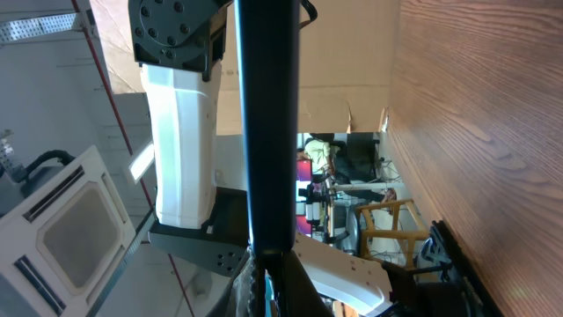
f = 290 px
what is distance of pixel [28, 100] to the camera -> 2.38 meters
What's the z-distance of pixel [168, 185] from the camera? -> 0.28 meters
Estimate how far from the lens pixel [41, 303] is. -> 1.51 meters
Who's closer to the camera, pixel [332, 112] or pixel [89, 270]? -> pixel [332, 112]
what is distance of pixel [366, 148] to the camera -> 3.36 meters
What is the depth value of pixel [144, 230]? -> 2.95 meters
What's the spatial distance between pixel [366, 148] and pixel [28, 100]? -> 3.31 meters
